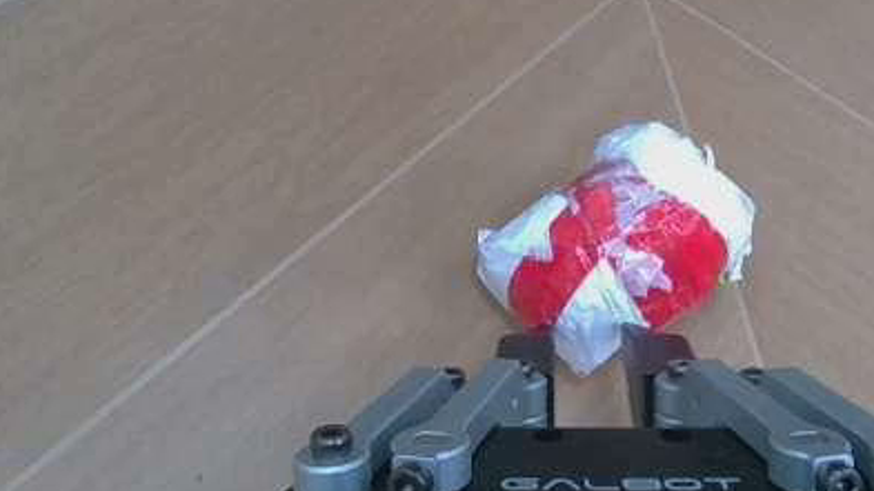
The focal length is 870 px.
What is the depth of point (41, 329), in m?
0.227
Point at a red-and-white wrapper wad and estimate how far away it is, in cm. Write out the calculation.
Location: (619, 247)
Opposite edges: (519, 323), (719, 172)
Size in pixels = sqrt((719 - 519)**2 + (323 - 172)**2) = 251 px
Real size ~ 7.0 cm
Distance from the camera = focal length * real size / size in pixels = 870 * 7.0 / 251 = 24.3 cm
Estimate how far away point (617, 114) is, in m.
0.315
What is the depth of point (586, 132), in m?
0.307
